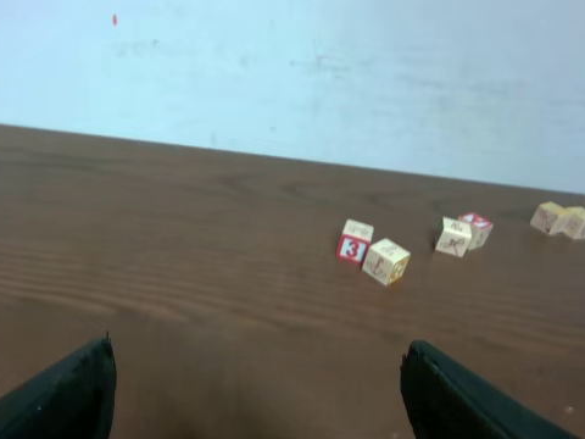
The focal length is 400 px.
Query: Estimate the camera's range to the point at x=267, y=340.
(1) 31 cm
(2) 8 cm
(3) 20 cm
(4) 13 cm
Result: 1
Query: Determine whether the point at x=567, y=190 is located at a distance greater than 90 cm from the camera.
(1) No
(2) Yes
Result: 1
Query: Would the point at x=434, y=360 be more than 10 cm from the camera in this shot?
(1) No
(2) Yes
Result: 1
Query: what depth is the point at x=152, y=272 at
(1) 17 cm
(2) 36 cm
Result: 2
Query: What is the depth value of the point at x=482, y=285?
(1) 28 cm
(2) 42 cm
Result: 2
Query: I need to know: is the point at x=584, y=161 nearer the camera than the point at x=9, y=327 is?
(1) Yes
(2) No
Result: 2
